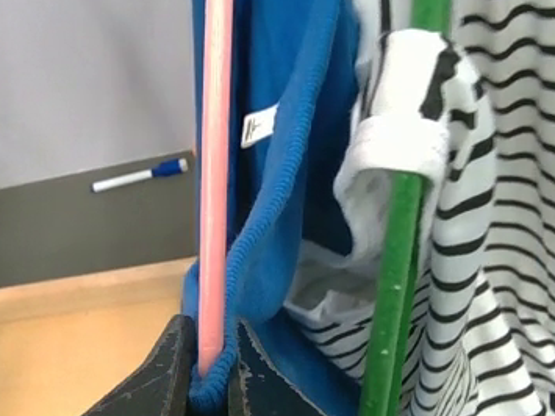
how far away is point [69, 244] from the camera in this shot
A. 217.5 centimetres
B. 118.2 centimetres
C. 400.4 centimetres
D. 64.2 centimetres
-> D
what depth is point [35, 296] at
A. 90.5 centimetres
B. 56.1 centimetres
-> B
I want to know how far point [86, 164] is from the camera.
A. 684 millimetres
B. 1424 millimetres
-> A
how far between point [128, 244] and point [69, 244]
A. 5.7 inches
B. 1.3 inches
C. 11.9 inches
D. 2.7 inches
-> D
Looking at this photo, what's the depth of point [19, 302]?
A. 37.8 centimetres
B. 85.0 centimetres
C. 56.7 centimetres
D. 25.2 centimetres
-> C
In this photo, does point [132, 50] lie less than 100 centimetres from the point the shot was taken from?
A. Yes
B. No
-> A
